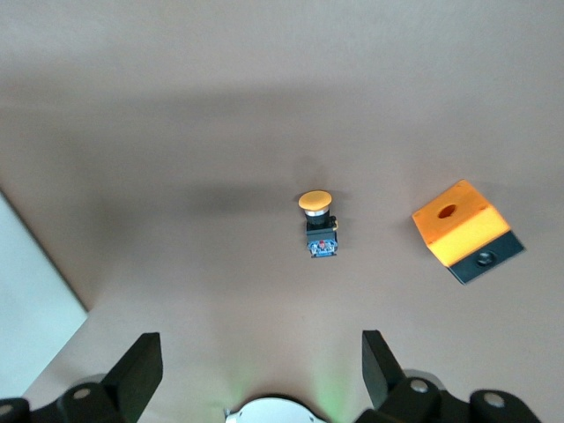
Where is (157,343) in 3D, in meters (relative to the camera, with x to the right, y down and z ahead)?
(-0.055, 0.057, 0.147)

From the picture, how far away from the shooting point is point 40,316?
1.521 feet

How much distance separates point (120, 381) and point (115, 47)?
0.36m

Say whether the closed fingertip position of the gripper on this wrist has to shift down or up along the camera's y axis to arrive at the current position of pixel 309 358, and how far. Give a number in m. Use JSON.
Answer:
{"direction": "down", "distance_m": 0.168}

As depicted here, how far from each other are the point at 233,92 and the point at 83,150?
207mm

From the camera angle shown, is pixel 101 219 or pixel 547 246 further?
pixel 101 219

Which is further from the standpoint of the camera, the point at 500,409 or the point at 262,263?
the point at 262,263

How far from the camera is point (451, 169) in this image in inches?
14.88

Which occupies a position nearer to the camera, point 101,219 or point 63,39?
point 63,39

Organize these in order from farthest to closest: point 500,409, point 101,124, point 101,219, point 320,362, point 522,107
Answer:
point 320,362 > point 101,219 > point 101,124 > point 522,107 > point 500,409

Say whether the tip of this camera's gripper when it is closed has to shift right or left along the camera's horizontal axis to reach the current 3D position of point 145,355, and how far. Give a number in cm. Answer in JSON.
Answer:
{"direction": "left", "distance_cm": 4.4}

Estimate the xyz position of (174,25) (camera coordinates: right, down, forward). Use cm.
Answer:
(-11.1, -19.2, 34.5)

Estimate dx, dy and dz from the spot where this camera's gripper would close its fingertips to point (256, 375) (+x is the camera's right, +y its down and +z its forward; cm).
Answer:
(-3.4, 21.1, 40.1)

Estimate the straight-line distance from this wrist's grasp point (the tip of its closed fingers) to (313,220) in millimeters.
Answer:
243

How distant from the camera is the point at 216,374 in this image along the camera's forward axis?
1.886 feet

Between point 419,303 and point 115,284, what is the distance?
0.44 metres

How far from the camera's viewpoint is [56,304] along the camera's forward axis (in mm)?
490

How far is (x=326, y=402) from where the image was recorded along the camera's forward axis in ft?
1.89

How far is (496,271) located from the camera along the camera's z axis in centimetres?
42.8

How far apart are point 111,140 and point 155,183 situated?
7.1 centimetres

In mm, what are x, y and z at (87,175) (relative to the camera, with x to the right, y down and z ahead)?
(-251, -48, 433)

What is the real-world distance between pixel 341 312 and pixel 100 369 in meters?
0.45

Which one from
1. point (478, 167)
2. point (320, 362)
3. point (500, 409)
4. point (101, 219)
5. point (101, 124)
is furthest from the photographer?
point (320, 362)

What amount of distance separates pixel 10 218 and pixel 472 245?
573mm

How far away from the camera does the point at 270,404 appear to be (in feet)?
1.87

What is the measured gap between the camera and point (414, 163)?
380 mm

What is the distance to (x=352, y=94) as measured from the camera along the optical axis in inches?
14.00
